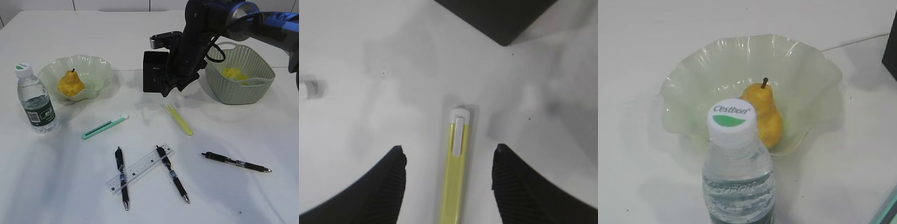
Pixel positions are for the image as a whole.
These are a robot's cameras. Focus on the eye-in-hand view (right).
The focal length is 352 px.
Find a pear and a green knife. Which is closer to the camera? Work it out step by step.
Pear: at (766, 118), depth ≈ 38.7 cm
Green knife: at (892, 214), depth ≈ 35.0 cm
Compare the depths: 35.0 < 38.7
Closer to the camera: green knife
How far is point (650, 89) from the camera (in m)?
0.541
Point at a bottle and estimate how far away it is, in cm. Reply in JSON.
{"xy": [740, 194], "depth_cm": 26.0}
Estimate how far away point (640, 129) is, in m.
0.490
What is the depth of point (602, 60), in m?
0.608
